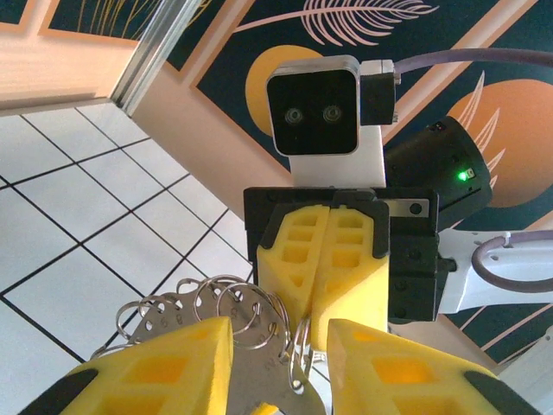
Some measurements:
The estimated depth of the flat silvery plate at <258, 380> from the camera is 111 millimetres.
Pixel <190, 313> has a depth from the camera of 116 millimetres.
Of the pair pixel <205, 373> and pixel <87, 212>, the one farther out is pixel <87, 212>.
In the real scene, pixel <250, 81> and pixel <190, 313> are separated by 610 millimetres, point to point.
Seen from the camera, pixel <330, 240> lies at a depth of 135 millimetres.
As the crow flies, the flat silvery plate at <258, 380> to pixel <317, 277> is 39 millimetres.
